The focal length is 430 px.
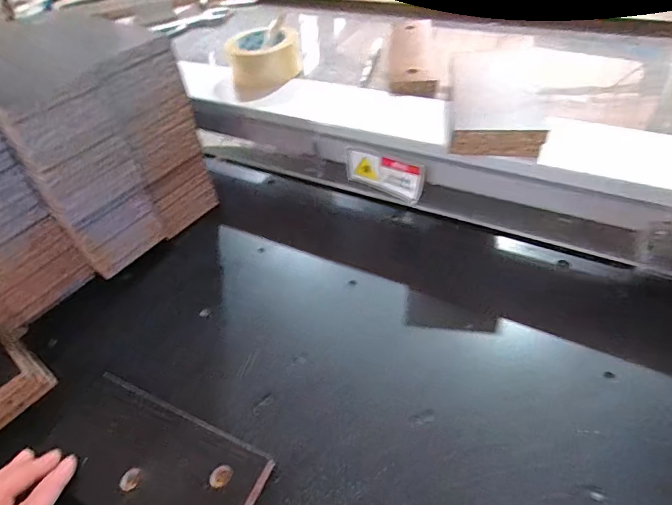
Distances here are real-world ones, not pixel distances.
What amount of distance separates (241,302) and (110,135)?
22.3 centimetres

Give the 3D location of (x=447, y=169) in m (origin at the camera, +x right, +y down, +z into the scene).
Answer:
(0.122, -0.091, 0.471)

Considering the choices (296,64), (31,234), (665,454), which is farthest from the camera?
(296,64)

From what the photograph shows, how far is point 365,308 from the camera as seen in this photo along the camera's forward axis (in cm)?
46.3

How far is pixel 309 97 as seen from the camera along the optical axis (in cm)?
58.9

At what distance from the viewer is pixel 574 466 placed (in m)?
0.331

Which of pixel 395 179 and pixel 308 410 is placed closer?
pixel 308 410

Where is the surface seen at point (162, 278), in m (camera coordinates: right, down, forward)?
(-0.211, 0.032, 0.519)

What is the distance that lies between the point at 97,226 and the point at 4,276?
101mm

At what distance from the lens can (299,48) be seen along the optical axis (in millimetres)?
627

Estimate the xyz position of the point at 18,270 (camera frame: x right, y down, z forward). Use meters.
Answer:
(-0.337, 0.019, 0.455)

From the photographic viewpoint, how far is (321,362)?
0.424 metres

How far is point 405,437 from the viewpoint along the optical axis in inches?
14.22

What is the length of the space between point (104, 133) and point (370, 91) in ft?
1.090

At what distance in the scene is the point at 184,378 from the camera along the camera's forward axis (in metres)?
0.423

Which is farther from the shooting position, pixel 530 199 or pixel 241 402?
pixel 530 199

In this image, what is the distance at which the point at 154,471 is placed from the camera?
35.4 centimetres

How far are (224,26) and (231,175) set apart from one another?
0.432 meters

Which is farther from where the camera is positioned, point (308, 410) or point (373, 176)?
point (373, 176)

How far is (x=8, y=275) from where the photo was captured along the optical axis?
1.470ft

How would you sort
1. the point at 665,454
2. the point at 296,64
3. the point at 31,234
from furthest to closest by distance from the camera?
1. the point at 296,64
2. the point at 31,234
3. the point at 665,454

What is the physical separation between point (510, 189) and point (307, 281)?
0.808 ft

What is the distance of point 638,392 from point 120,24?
1008 mm
